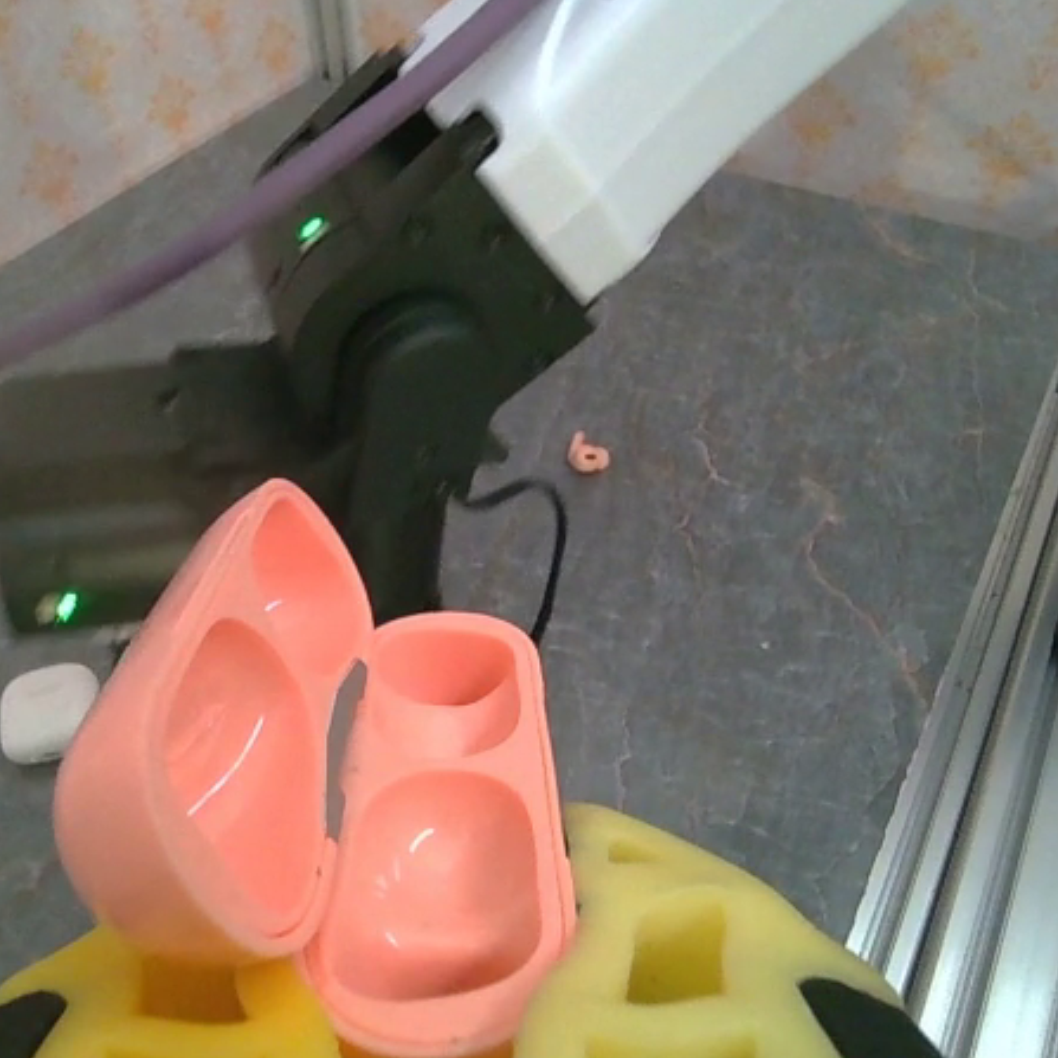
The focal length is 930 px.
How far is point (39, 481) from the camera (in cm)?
21.7
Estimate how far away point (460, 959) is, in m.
0.070
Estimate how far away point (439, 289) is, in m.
0.198
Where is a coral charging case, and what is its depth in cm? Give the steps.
Pixel: (424, 926)
Edges: (123, 658), (567, 938)
Apparent size = √((567 - 123)² + (938 - 658)²) = 525 px
Real size ≈ 3.8 cm
Distance = focal length · real size / apparent size = 930 · 3.8 / 525 = 6.7 cm
